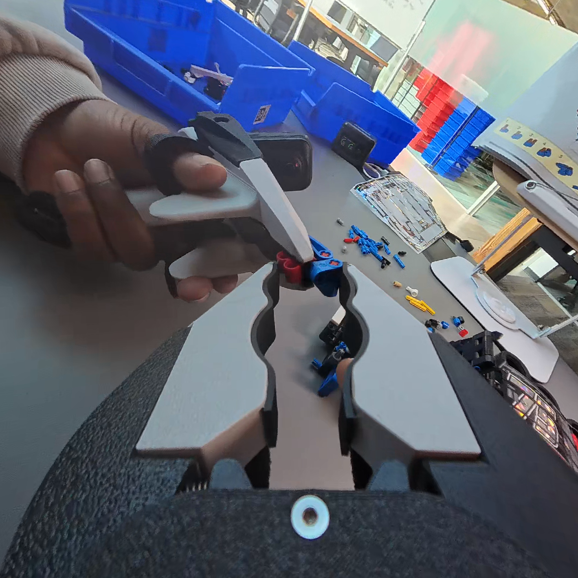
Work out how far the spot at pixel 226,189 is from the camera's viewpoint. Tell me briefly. Approximately 16 centimeters.
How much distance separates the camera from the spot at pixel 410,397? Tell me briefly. 7 centimeters or so.
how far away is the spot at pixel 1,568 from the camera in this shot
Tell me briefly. Approximately 12 centimeters.
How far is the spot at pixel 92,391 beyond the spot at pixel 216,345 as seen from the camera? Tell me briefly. Roughly 9 centimeters.
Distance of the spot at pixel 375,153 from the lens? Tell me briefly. Roughly 75 centimeters.
